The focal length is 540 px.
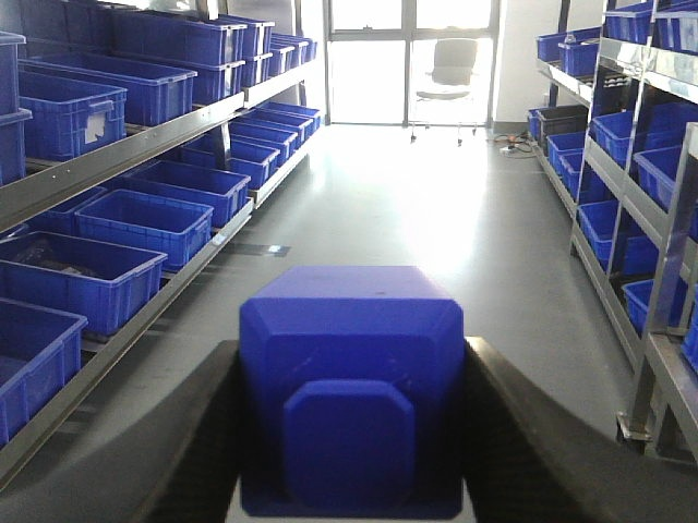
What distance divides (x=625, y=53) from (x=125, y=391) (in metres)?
2.072

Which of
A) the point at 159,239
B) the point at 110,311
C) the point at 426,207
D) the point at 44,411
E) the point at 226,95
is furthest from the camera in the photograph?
the point at 426,207

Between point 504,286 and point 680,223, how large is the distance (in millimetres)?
1197

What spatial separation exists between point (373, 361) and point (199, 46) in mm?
2380

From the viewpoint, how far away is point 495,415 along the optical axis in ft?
0.307

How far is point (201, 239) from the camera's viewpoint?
221.2 cm

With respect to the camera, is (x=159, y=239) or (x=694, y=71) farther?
(x=159, y=239)

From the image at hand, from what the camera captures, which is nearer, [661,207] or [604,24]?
[661,207]

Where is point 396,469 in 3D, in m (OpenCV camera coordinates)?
(0.008, 0.039, 0.094)

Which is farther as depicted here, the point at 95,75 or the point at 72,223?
the point at 72,223

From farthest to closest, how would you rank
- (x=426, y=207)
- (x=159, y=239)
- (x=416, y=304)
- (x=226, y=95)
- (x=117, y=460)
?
(x=426, y=207)
(x=226, y=95)
(x=159, y=239)
(x=416, y=304)
(x=117, y=460)

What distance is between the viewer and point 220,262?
2.665 m

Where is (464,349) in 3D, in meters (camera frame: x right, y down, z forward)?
(0.024, 0.022, 0.113)

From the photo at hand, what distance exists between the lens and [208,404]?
8.9cm

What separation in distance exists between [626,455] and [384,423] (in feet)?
0.120

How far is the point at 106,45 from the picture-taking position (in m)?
2.242

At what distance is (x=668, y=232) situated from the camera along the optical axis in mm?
1221

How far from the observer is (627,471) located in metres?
0.070

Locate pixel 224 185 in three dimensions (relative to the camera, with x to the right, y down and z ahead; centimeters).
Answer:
(-62.6, -29.3, 272.4)

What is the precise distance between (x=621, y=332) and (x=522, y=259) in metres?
0.853

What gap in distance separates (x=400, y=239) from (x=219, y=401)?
2828 mm

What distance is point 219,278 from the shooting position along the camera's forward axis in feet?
8.154

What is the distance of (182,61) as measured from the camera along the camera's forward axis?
2.255 m
